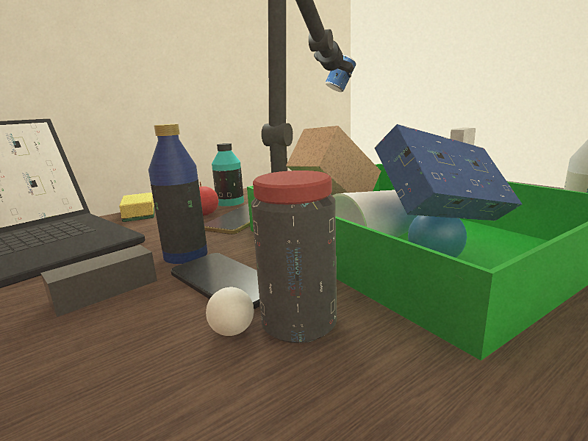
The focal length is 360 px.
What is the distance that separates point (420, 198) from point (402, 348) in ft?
0.478

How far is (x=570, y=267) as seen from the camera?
34.1 cm

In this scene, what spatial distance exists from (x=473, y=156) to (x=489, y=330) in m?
0.248

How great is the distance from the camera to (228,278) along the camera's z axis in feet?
1.373

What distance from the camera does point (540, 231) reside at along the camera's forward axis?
49.9 centimetres

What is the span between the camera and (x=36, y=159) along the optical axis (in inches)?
26.93

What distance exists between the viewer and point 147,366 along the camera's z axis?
0.292 meters

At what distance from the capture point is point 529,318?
31.5cm

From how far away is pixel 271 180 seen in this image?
0.287 meters

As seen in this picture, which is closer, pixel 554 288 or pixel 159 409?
pixel 159 409

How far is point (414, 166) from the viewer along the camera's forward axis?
14.36 inches

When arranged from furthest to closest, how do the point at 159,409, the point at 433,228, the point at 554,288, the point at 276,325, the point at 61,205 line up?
the point at 61,205 > the point at 433,228 > the point at 554,288 > the point at 276,325 > the point at 159,409

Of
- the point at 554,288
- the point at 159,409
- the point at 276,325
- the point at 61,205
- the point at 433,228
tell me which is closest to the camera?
the point at 159,409

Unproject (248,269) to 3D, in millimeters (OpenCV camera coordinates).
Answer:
(-55, 60, 439)

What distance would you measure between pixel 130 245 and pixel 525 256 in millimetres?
512

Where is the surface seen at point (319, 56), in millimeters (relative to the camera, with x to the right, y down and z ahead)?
(80, -517, 1134)

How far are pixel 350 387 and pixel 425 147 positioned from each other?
26.0cm

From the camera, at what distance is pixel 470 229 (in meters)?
0.548

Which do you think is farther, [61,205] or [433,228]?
[61,205]

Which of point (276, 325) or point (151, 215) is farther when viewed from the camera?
point (151, 215)

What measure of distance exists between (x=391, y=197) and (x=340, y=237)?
11.2 centimetres

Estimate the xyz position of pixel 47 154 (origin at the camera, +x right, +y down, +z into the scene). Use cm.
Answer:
(-48.0, -12.8, 69.9)

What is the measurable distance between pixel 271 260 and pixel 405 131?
21.4 cm
